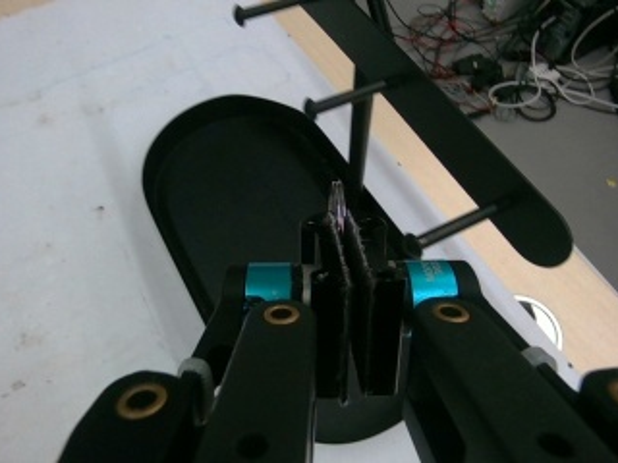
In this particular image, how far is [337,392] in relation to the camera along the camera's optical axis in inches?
3.36

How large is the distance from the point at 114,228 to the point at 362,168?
209 millimetres

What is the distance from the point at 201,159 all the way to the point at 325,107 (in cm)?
23.3

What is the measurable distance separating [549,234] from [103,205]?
332mm

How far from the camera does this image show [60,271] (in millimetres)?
323

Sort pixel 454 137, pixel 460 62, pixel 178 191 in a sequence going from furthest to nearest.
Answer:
pixel 460 62, pixel 178 191, pixel 454 137

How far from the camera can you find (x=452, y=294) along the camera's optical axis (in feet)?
0.27

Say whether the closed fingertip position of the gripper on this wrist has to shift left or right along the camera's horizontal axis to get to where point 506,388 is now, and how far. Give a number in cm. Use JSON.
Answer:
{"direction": "right", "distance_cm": 2.0}

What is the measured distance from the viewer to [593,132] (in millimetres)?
1324

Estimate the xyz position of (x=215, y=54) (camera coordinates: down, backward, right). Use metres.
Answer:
(-0.185, -0.434, -0.098)

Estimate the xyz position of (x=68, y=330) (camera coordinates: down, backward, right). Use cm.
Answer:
(7.4, -30.3, -17.8)

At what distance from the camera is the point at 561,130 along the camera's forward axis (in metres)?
1.33

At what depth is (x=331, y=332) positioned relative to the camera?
84mm

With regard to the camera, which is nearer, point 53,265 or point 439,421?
point 439,421

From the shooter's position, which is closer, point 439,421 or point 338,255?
point 439,421

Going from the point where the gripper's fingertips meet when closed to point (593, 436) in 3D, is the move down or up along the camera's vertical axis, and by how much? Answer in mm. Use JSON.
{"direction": "down", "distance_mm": 16}

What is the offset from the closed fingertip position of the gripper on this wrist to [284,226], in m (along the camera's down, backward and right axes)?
(-0.010, -0.232, -0.025)

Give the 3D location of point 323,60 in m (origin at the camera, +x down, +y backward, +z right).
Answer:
(-0.175, -0.429, 0.014)

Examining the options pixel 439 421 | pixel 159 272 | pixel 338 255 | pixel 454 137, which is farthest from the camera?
pixel 159 272

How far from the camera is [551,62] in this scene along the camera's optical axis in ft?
4.50

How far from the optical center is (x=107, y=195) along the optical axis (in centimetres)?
35.5

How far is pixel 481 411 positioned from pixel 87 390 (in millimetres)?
305

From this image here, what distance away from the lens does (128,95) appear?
407 millimetres

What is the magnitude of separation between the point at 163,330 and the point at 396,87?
0.23 metres

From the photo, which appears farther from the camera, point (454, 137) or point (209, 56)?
point (209, 56)

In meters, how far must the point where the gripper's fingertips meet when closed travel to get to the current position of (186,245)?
0.24

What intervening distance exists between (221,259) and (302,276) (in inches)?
9.80
